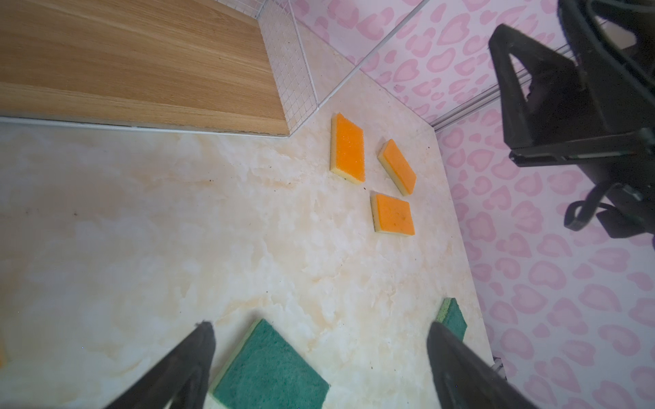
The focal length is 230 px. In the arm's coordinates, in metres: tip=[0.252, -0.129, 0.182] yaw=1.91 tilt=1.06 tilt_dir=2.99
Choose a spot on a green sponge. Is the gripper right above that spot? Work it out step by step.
Green sponge: pixel (270, 372)
Spot straight below the gripper: (197, 324)
Error right in the picture ≈ 0.071 m
Error up in the picture ≈ -0.043 m
Picture right, in the arm's axes = (cos(yaw), sin(yaw)) = (cos(1.91), sin(1.91)) = (-0.333, 0.943)
Picture up, in the arm's axes = (-sin(yaw), cos(yaw)) = (-0.943, -0.333)
Move = error right · picture right + error up · picture up = 0.071 · (-0.333, 0.943) + (-0.043) · (-0.943, -0.333) = (0.017, 0.081) m
Target = tip + move = (0.252, -0.129) + (0.017, 0.081) = (0.269, -0.048) m
Length of the move = √(0.017² + 0.081²) = 0.083 m
Lined up (within 0.02 m)? 0.083 ≥ 0.02, so no
